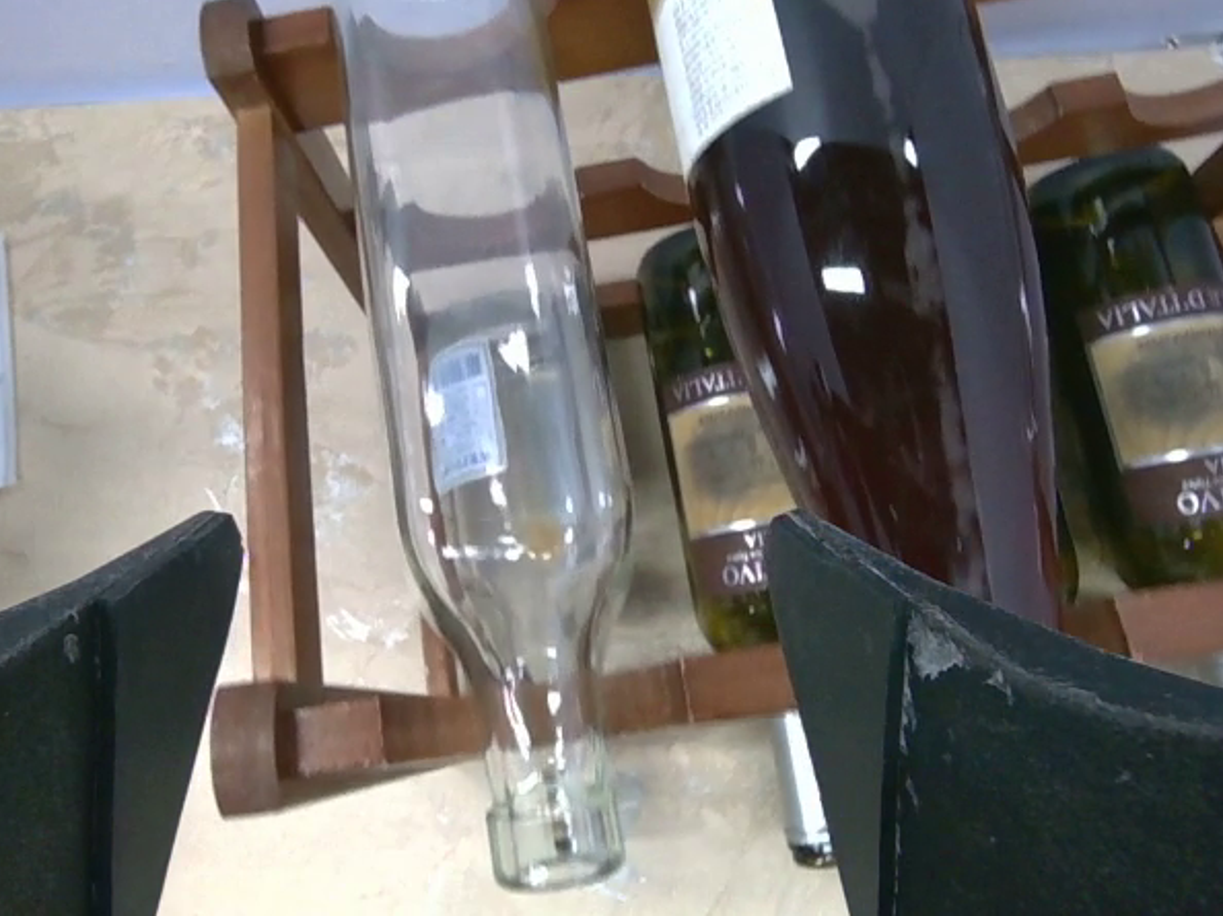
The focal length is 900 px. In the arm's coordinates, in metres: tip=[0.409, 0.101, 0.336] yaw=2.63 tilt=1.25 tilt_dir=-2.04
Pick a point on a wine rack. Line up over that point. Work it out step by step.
Wine rack: pixel (316, 740)
Going straight down, the gripper lands at: (536, 587)
Offset right in the image: about -0.053 m
Offset up in the image: about -0.033 m
Image right, in the arm's axes = (cos(yaw), sin(yaw)) = (cos(2.63), sin(2.63)) = (-0.872, 0.490)
Image up, in the arm's axes = (-sin(yaw), cos(yaw)) = (-0.490, -0.872)
Move = offset right * image right + offset up * image up = -0.053 * (-0.872, 0.490) + (-0.033) * (-0.490, -0.872) = (0.062, 0.003) m
Goal = tip + move = (0.409, 0.101) + (0.062, 0.003) = (0.471, 0.104) m
Distance to move = sqrt(0.062^2 + 0.003^2) = 0.062 m
Already lined up (within 0.02 m)? 0.062 >= 0.02, so no
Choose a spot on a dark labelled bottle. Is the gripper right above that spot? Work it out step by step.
Dark labelled bottle: pixel (1195, 503)
Going straight down, the gripper lands at: (536, 587)
Offset right in the image: about 0.257 m
Offset up in the image: about 0.064 m
Image right, in the arm's axes = (cos(yaw), sin(yaw)) = (cos(2.63), sin(2.63)) = (-0.872, 0.490)
Image up, in the arm's axes = (-sin(yaw), cos(yaw)) = (-0.490, -0.872)
Move = offset right * image right + offset up * image up = 0.257 * (-0.872, 0.490) + 0.064 * (-0.490, -0.872) = (-0.255, 0.070) m
Goal = tip + move = (0.409, 0.101) + (-0.255, 0.070) = (0.154, 0.171) m
Distance to move = sqrt((-0.255)^2 + 0.070^2) = 0.264 m
Lined up (within 0.02 m)? 0.264 >= 0.02, so no
